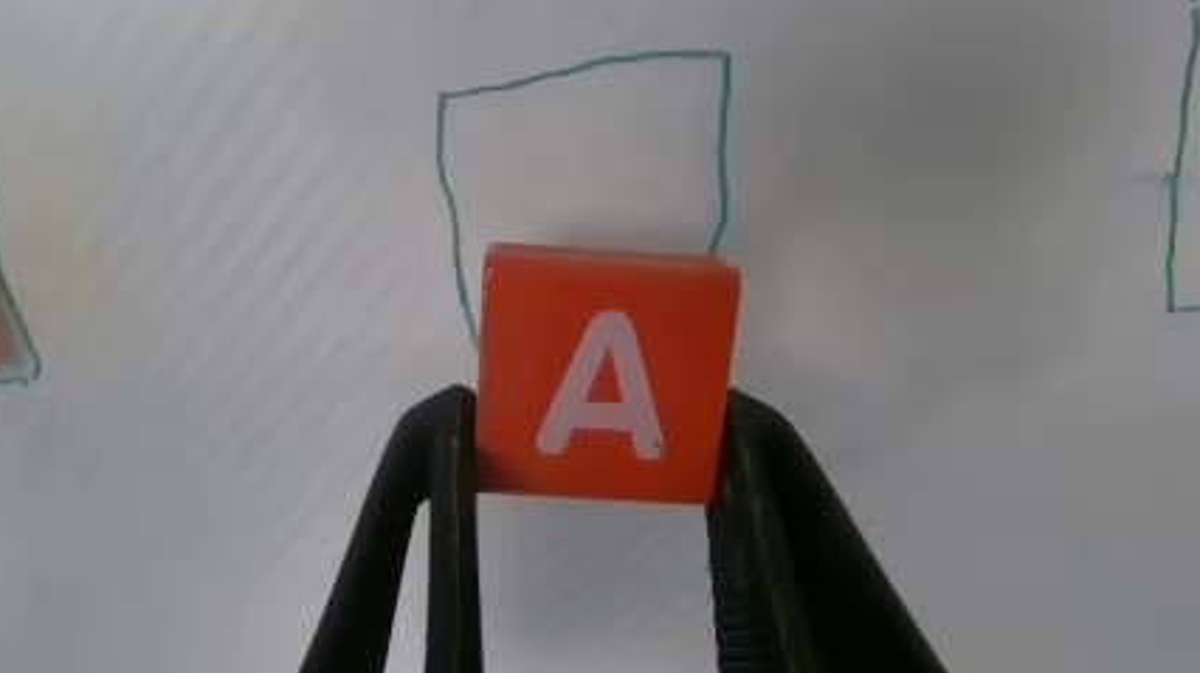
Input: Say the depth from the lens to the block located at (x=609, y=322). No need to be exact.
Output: 0.11 meters.
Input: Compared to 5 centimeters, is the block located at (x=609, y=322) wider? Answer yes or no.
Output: No
